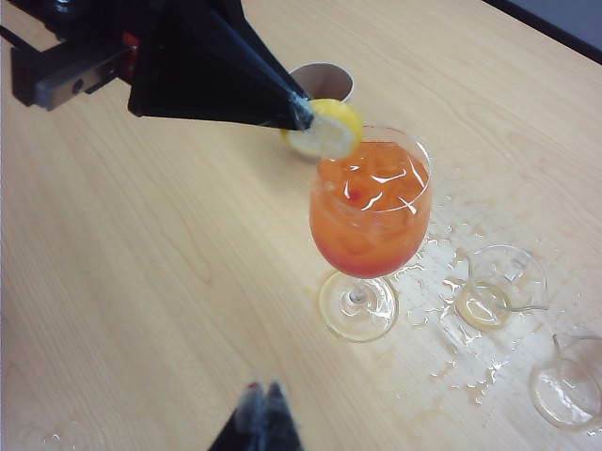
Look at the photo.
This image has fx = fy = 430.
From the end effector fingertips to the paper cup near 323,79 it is 16.7 in.
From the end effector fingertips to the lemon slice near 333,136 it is 5.9 in.
